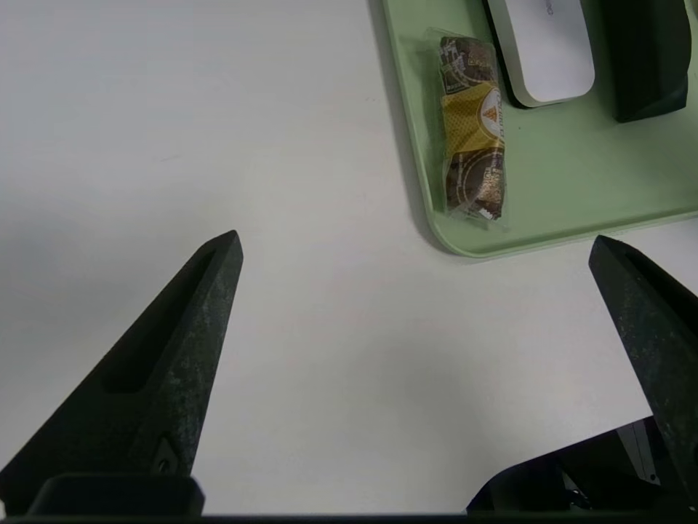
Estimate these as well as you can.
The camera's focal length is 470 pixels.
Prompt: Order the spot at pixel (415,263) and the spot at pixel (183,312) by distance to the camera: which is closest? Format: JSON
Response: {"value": "spot at pixel (183,312)"}

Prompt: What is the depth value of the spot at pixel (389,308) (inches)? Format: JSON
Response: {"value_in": 11.7}

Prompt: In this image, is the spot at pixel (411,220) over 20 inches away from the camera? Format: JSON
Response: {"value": false}

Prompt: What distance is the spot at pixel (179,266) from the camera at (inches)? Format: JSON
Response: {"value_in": 10.7}

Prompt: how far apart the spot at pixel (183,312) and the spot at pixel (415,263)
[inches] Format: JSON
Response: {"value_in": 8.7}

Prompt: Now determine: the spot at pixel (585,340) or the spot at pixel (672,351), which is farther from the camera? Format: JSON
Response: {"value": "spot at pixel (585,340)"}

